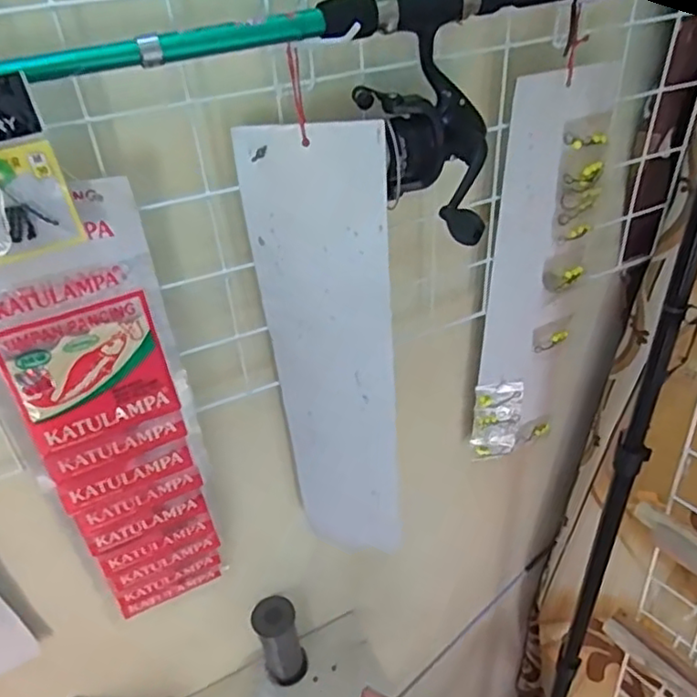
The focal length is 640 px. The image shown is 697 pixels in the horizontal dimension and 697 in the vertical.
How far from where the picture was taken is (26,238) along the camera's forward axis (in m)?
0.371

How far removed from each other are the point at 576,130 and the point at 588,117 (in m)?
0.016

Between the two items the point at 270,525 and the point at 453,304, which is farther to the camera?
the point at 270,525

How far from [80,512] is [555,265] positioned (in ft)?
1.491

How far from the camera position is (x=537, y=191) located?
538mm

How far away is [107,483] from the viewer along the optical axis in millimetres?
498

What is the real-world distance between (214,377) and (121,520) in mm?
140

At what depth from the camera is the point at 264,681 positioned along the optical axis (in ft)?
2.488

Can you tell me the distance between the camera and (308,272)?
46.8 centimetres

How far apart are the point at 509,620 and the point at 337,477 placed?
2.297 feet

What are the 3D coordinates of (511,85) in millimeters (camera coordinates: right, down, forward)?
(122, -197, 484)

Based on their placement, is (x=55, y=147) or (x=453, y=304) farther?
(x=453, y=304)

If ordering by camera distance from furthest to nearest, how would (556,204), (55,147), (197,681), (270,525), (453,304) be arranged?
(197,681), (270,525), (453,304), (556,204), (55,147)

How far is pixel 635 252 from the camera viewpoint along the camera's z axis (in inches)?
25.99

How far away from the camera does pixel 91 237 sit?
41.1 cm

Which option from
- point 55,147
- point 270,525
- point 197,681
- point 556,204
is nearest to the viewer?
point 55,147

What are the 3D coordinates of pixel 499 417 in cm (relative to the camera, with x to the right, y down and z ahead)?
(16.2, 7.4, 68.6)

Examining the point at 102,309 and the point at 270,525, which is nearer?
the point at 102,309

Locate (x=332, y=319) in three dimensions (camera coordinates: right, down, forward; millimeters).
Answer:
(-12, -22, 490)

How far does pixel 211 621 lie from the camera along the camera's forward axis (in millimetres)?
713

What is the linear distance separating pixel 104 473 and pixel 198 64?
0.978 feet

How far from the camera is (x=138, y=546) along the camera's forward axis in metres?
0.554

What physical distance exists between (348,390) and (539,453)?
1.416 feet
